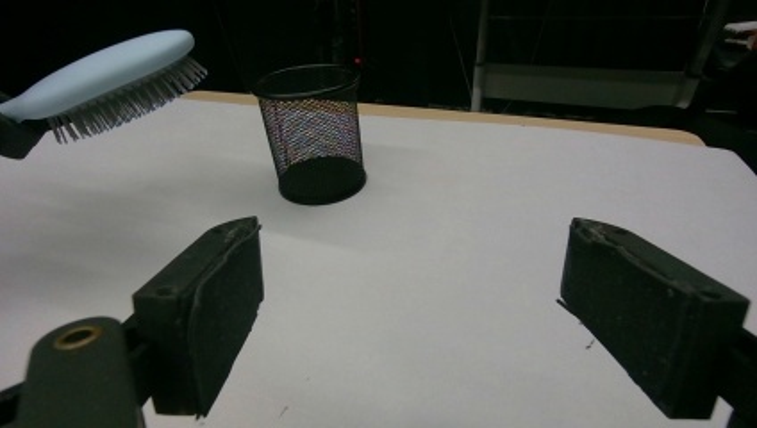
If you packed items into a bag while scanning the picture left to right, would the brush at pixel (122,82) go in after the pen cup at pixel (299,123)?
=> no
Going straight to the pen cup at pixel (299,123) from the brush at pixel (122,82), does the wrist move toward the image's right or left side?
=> right
